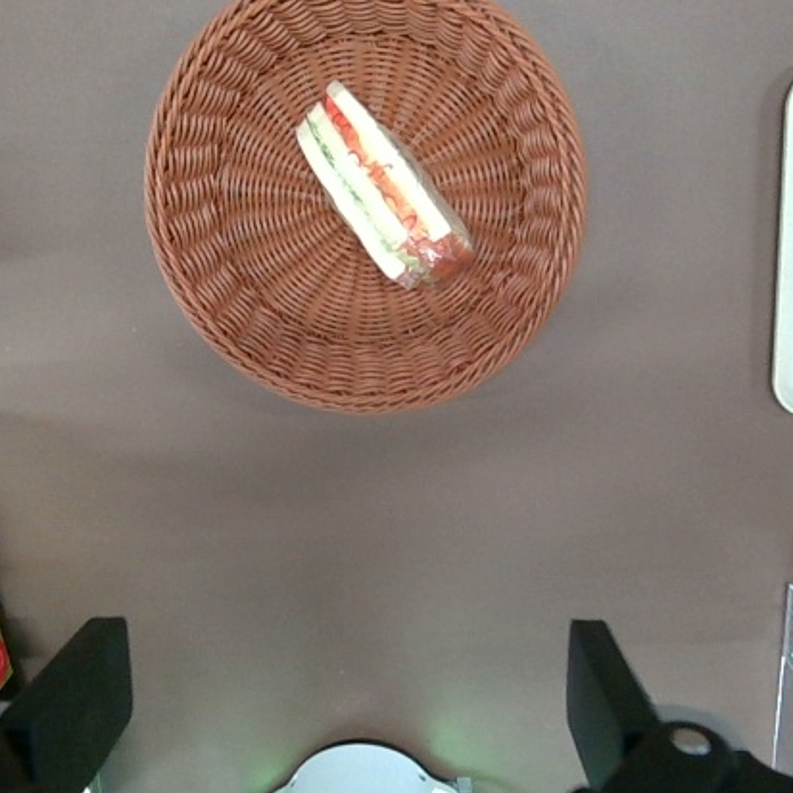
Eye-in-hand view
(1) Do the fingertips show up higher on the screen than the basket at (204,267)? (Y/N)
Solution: N.
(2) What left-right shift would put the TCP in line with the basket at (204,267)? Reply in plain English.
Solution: The side offset from the fingertips to the basket works out to 5 inches to the left.
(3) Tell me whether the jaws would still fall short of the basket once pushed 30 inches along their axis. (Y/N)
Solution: N
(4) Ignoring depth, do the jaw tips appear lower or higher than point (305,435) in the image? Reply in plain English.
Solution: In the image, the jaw tips appear lower than point (305,435).
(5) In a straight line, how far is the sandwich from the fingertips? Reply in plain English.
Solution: The distance from the fingertips to the sandwich is 13 inches.
